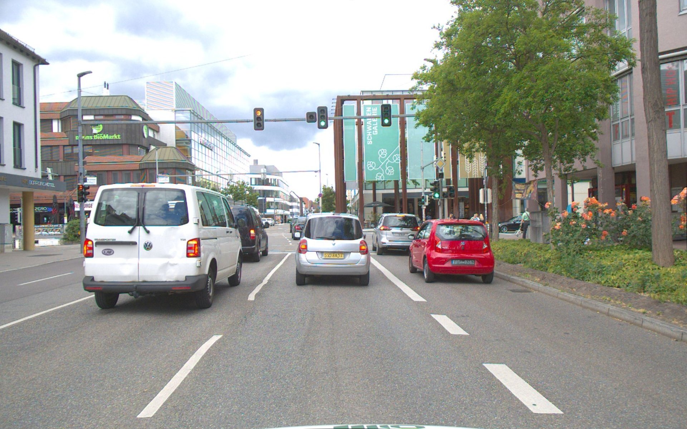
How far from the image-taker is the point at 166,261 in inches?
345

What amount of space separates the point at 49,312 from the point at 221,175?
162ft

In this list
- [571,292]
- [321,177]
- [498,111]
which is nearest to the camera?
[571,292]

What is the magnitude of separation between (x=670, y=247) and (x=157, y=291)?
11.0m

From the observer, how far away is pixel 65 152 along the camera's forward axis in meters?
70.4

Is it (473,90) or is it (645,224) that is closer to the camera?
(645,224)

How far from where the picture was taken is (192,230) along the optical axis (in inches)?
349

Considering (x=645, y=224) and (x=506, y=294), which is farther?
(x=645, y=224)

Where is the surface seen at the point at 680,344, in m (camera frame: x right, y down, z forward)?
(4.08, 1.56, 7.12)

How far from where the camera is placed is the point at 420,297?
10.9m

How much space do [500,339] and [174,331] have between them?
4.32 m

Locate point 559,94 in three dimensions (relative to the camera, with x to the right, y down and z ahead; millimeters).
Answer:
(5222, -2742, 14312)

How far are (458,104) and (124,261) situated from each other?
44.2 ft

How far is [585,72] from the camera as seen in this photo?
559 inches

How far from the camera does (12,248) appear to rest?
29.8 m

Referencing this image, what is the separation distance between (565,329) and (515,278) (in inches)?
240

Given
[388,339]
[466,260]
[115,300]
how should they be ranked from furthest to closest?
[466,260], [115,300], [388,339]

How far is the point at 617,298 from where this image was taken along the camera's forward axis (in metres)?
9.77

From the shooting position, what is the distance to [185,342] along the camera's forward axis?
727 cm

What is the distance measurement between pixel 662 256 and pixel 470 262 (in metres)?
3.88

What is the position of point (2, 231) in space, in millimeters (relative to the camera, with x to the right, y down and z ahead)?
(-17583, 969, 29305)

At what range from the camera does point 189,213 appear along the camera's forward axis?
8826 mm

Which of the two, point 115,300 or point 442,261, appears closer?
point 115,300
